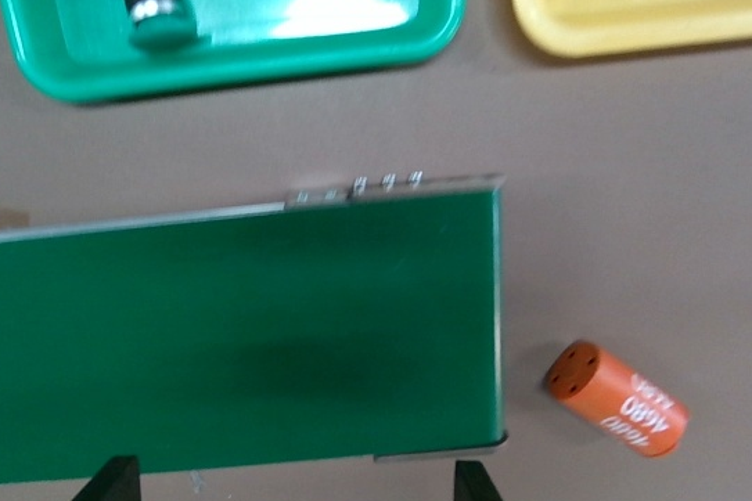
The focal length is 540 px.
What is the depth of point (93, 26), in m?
0.316
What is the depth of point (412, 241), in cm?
28.0
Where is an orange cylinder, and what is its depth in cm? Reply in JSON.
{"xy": [587, 379], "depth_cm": 33.6}
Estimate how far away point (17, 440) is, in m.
0.312
